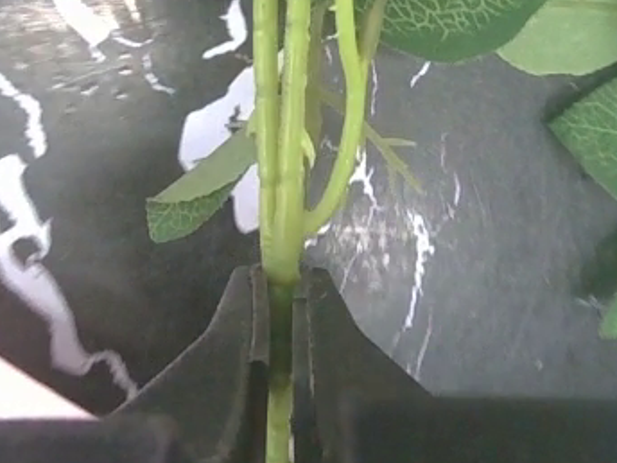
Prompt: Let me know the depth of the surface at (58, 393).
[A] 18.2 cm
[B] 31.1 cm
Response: [A] 18.2 cm

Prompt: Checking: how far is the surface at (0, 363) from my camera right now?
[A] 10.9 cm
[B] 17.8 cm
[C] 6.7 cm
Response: [B] 17.8 cm

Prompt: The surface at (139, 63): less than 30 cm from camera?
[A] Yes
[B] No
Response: [A] Yes

